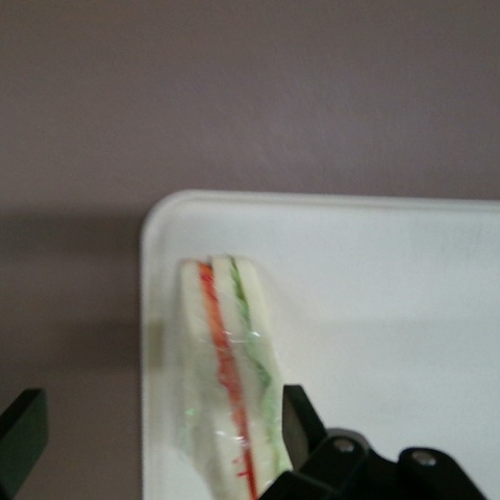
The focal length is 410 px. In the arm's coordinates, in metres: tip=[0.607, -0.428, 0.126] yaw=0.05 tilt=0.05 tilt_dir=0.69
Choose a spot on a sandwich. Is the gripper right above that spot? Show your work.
Sandwich: pixel (229, 365)
Spot straight below the gripper: (196, 320)
Offset right in the picture: about 0.019 m
Offset up in the picture: about -0.021 m
Picture right, in the arm's axes = (cos(yaw), sin(yaw)) = (cos(0.05), sin(0.05)) = (0.999, 0.050)
Picture up, in the arm's axes = (-sin(yaw), cos(yaw)) = (-0.050, 0.999)
Move = offset right * picture right + offset up * picture up = 0.019 * (0.999, 0.050) + (-0.021) * (-0.050, 0.999) = (0.020, -0.020) m
Target = tip + move = (0.607, -0.428) + (0.020, -0.020) = (0.627, -0.448) m
Length of the move = sqrt(0.020^2 + (-0.020)^2) = 0.028 m
Lined up (within 0.02 m)? 0.028 >= 0.02, so no
